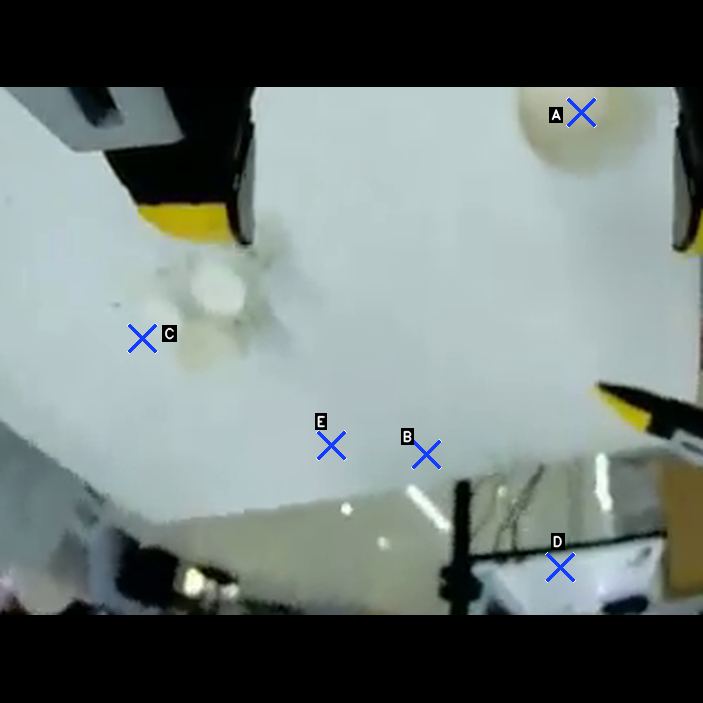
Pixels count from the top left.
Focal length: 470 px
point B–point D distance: 25.3 cm.
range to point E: 67.9 cm.
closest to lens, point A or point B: Point A.
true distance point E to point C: 31.0 cm.
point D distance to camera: 55.8 cm.
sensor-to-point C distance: 56.3 cm.
